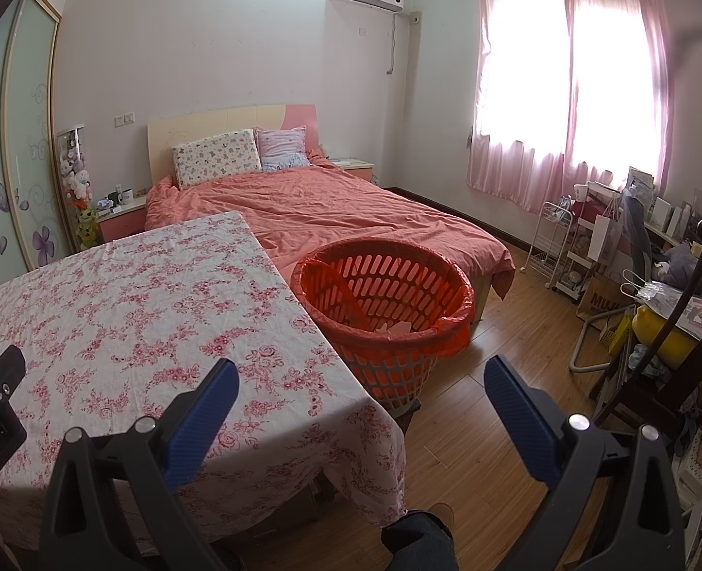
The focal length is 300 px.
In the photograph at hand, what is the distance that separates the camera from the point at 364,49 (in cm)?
235.2

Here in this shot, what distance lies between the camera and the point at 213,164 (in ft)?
6.335

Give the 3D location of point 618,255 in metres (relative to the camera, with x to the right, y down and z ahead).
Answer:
(1.624, -0.175, 1.267)

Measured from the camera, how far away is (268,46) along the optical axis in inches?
74.56

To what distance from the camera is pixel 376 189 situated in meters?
1.847

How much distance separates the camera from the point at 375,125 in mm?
2914

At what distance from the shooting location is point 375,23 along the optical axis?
7.253 ft

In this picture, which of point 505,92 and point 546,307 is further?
point 505,92

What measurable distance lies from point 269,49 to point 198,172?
126.9 centimetres

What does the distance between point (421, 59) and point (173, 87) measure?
8.185 feet

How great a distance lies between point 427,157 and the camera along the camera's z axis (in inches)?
114.69

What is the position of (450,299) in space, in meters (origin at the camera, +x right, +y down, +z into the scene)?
(0.170, 0.025, 0.494)

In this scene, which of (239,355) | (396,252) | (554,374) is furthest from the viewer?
(554,374)

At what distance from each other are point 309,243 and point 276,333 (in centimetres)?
82.5

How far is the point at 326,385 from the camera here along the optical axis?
0.275 metres

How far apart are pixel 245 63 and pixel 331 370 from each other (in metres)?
2.658

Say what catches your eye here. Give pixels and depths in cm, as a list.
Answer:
- slotted orange plastic basket (389, 303): 62.2 cm
